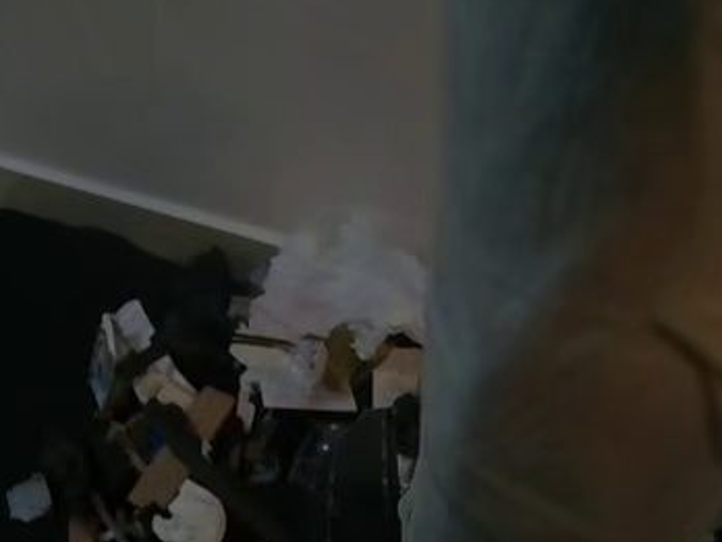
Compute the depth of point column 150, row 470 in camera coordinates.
Approximately 61.1 cm.
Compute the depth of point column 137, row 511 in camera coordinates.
Approximately 61.2 cm.
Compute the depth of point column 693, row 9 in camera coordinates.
Approximately 4.5 cm.
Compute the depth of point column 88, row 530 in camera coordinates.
Approximately 62.3 cm.
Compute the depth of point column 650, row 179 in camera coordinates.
Approximately 4.9 cm.
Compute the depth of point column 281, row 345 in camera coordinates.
Approximately 68.6 cm.
